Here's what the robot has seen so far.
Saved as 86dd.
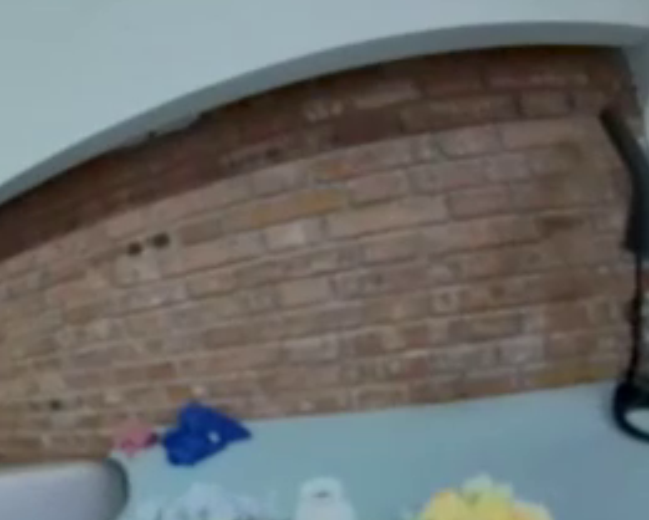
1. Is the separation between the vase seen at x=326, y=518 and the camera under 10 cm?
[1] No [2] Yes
1
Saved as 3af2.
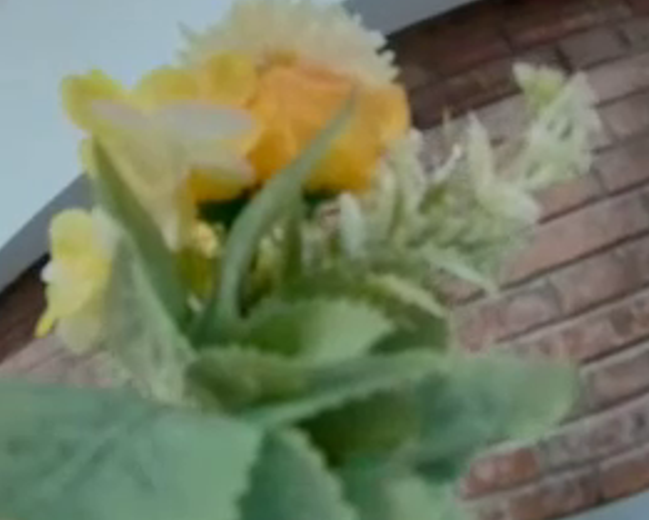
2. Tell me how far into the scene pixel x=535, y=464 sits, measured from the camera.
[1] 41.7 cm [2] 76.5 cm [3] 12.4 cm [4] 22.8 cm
1
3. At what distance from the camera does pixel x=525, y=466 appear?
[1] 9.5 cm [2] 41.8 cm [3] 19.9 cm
2
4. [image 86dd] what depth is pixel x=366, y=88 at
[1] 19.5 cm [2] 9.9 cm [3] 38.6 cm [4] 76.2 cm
4
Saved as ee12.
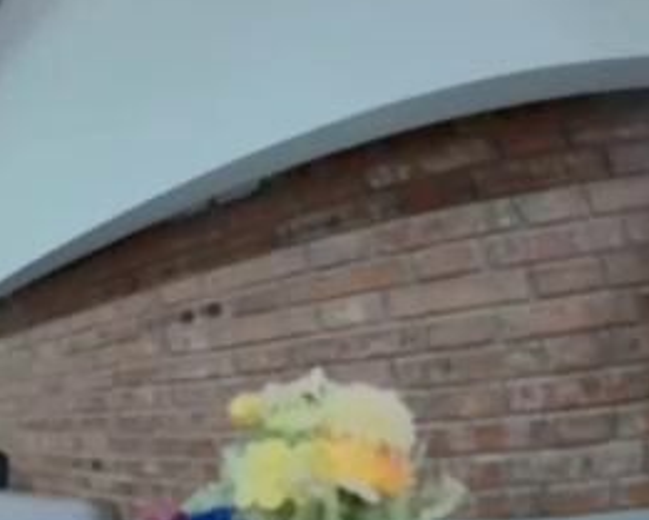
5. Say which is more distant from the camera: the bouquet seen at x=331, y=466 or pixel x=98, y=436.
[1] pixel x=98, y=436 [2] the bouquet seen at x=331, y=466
1
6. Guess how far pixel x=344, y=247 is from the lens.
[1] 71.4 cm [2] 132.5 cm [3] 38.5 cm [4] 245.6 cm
1
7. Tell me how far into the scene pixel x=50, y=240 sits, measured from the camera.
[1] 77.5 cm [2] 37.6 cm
1
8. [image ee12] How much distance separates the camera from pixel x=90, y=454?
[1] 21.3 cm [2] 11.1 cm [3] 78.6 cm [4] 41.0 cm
3
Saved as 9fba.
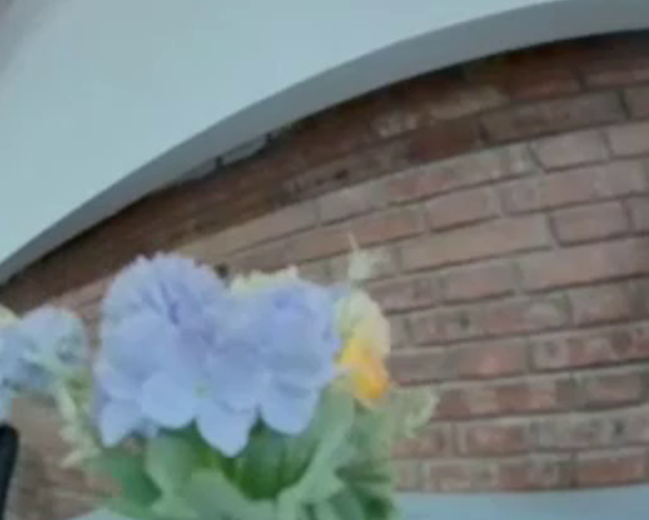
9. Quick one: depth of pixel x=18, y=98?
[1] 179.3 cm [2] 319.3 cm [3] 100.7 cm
3
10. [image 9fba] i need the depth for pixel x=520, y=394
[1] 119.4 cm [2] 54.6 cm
2
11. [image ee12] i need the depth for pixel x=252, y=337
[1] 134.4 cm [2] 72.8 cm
2
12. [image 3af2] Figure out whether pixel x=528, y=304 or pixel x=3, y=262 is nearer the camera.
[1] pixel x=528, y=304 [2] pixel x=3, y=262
1
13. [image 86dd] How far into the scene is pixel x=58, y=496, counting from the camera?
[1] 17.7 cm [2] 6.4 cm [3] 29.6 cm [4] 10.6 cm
2
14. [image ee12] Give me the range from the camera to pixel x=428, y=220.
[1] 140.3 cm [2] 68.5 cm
2
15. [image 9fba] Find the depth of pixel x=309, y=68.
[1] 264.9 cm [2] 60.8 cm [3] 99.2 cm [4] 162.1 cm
2
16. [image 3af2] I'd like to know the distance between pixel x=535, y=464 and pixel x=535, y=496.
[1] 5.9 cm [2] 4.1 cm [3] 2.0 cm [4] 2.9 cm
2
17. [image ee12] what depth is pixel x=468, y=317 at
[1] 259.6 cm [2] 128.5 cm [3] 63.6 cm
3
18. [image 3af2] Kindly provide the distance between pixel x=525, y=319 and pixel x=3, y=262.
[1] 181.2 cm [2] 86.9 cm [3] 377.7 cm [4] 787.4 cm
2
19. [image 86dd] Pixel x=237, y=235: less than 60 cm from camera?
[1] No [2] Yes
1
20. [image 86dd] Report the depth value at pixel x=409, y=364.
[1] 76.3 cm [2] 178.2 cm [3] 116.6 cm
1
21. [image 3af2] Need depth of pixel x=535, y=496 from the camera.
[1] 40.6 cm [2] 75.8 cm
1
